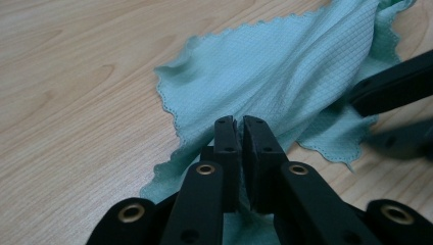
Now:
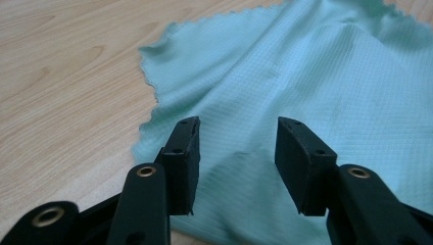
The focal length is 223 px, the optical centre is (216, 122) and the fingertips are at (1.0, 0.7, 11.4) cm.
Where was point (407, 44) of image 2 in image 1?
out of view
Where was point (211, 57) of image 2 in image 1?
[239, 76]
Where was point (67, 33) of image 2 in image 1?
[75, 49]
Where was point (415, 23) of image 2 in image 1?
out of view
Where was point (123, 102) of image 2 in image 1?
[136, 134]
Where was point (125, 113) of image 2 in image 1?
[138, 149]
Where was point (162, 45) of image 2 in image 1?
[181, 64]
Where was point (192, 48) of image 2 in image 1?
[216, 65]
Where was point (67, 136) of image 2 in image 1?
[72, 178]
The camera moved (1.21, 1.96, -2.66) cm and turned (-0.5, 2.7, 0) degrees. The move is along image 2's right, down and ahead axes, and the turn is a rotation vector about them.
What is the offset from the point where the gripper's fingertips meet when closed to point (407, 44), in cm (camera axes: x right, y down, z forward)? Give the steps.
Same point in image 1: out of view, so can't triangulate
Depth by eye ≈ 18.4 cm
Right of the camera ≈ 16.0 cm
Down from the camera ≈ -6.6 cm
From the fingertips = (right, down, depth) − fingertips = (16.0, -6.6, 18.4) − (1.0, 0.7, 11.4) = (15.0, -7.3, 7.0) cm
Is that point where the fingertips would close? no
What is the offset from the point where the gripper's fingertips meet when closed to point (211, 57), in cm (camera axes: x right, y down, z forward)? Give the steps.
Same point in image 1: (239, 76)
Lens distortion: small
Without the rotation = (239, 76) rotated by (0.5, -2.7, 0) degrees = (228, 74)
Shift in x = 228 − 211 = 17 px
Pixels from centre = 228 − 216 = 12 px
Depth = (focal length × move right − pixels from centre × move ahead) ÷ shift = (223 × 1.21 − 12 × (-2.66)) ÷ 17 = (269.83 − (-31.92)) ÷ 17 = 301.75 ÷ 17 = 17.8 cm
Right of the camera = (x − centre x) × depth ÷ focal length = (211 − 216) × 17.8 ÷ 223 = -0.4 cm
Down from the camera = (y − centre y) × depth ÷ focal length = (57 − 122) × 17.8 ÷ 223 = -5.2 cm
From the fingertips = (right, down, depth) − fingertips = (-0.4, -5.2, 17.8) − (1.0, 0.7, 11.4) = (-1.4, -5.9, 6.4) cm
Is that point where the fingertips would close? no
